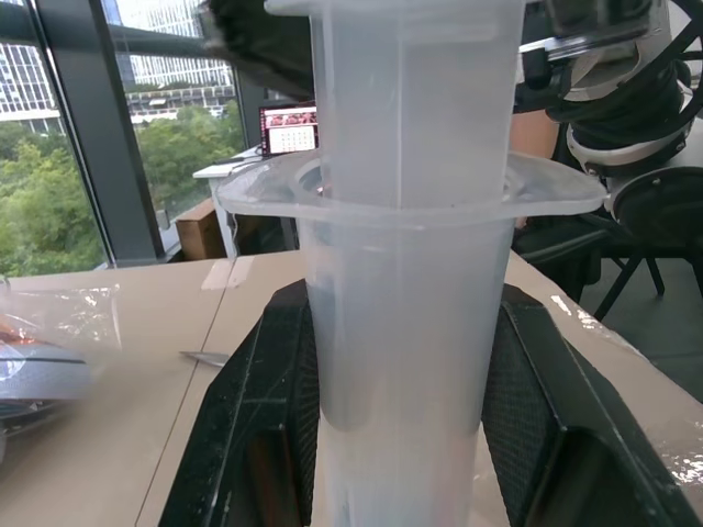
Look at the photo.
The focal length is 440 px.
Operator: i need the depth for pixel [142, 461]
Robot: 28.1 cm
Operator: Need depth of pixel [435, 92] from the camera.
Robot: 6.1 cm
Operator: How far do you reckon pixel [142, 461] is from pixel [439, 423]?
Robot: 27.3 cm
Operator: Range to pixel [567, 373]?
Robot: 6.2 cm
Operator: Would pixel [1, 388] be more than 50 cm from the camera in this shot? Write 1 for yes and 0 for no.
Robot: 0
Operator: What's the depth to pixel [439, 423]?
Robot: 7.9 cm
